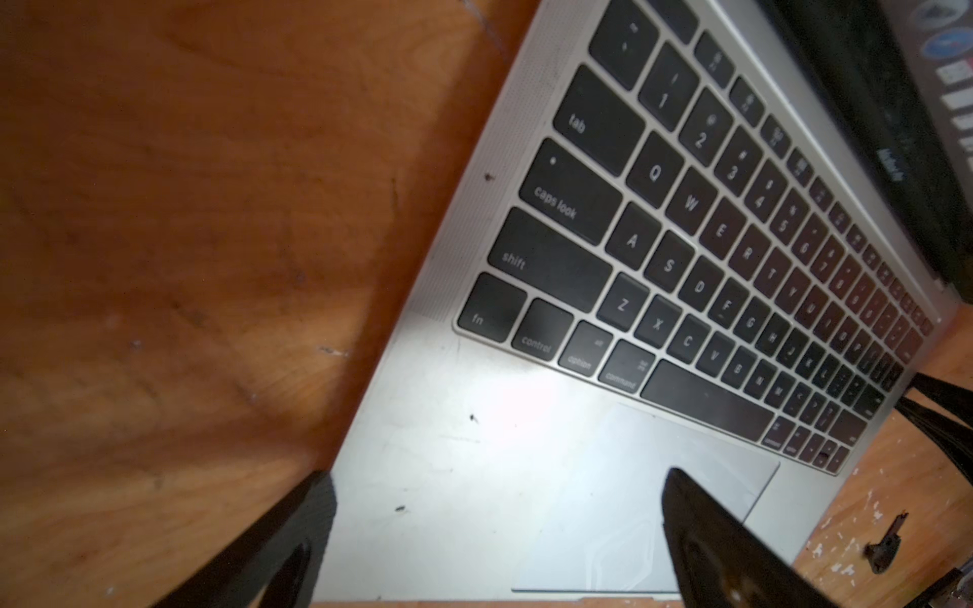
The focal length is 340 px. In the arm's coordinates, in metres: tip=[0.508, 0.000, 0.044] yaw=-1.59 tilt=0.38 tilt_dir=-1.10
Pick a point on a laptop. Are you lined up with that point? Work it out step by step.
Laptop: at (690, 290)
Spot straight below the gripper: (473, 441)
Error right in the picture ≈ 0.082 m
Error up in the picture ≈ 0.042 m
Picture right, in the arm's axes = (cos(yaw), sin(yaw)) = (cos(-1.59), sin(-1.59)) = (-0.019, -1.000)
Picture up, in the arm's axes = (-sin(yaw), cos(yaw)) = (1.000, -0.019)
Move = error right * picture right + error up * picture up = 0.082 * (-0.019, -1.000) + 0.042 * (1.000, -0.019) = (0.040, -0.083) m
New position = tip + move = (0.508, 0.000) + (0.040, -0.083) = (0.548, -0.083) m
Distance to move = sqrt(0.040^2 + (-0.083)^2) = 0.092 m
Lined up (within 0.02 m)? 0.092 >= 0.02, so no
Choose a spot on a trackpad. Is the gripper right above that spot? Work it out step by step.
Trackpad: at (599, 547)
Spot straight below the gripper: (473, 441)
Error right in the picture ≈ 0.058 m
Error up in the picture ≈ -0.070 m
Picture right, in the arm's axes = (cos(yaw), sin(yaw)) = (cos(-1.59), sin(-1.59)) = (-0.019, -1.000)
Picture up, in the arm's axes = (-sin(yaw), cos(yaw)) = (1.000, -0.019)
Move = error right * picture right + error up * picture up = 0.058 * (-0.019, -1.000) + (-0.070) * (1.000, -0.019) = (-0.071, -0.057) m
New position = tip + move = (0.508, 0.000) + (-0.071, -0.057) = (0.437, -0.057) m
Distance to move = sqrt((-0.071)^2 + (-0.057)^2) = 0.091 m
Lined up (within 0.02 m)? 0.091 >= 0.02, so no
